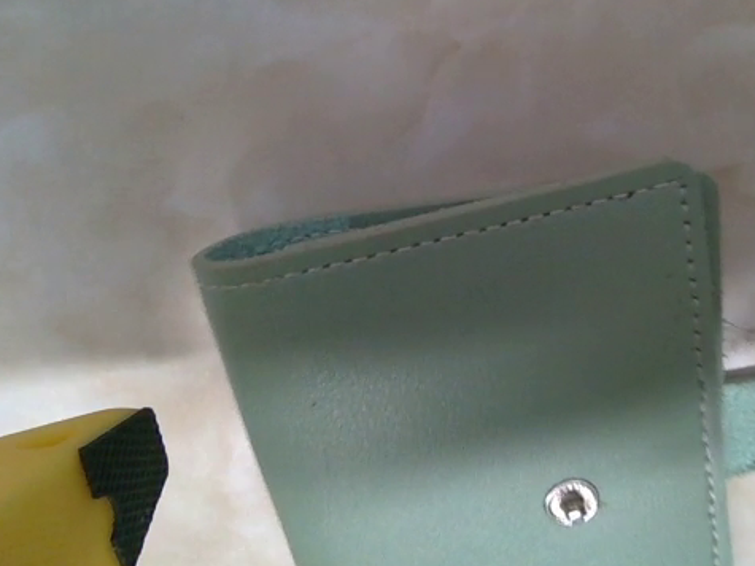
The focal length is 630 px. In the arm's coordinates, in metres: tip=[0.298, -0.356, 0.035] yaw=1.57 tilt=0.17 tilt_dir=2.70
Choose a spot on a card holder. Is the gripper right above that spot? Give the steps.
Card holder: pixel (490, 387)
Where the gripper would land: (467, 437)
Gap right in the picture ~ 0.003 m
Gap up in the picture ~ 0.008 m
Picture right, in the arm's axes = (cos(yaw), sin(yaw)) = (cos(1.57), sin(1.57)) = (0.001, 1.000)
Picture up, in the arm's axes = (-sin(yaw), cos(yaw)) = (-1.000, 0.001)
Move = gap right * picture right + gap up * picture up = 0.003 * (0.001, 1.000) + 0.008 * (-1.000, 0.001) = (-0.008, 0.003) m
Target = tip + move = (0.298, -0.356) + (-0.008, 0.003) = (0.290, -0.353) m
Distance to move = sqrt((-0.008)**2 + 0.003**2) = 0.009 m
Lined up (within 0.02 m)? 0.009 < 0.02, so yes
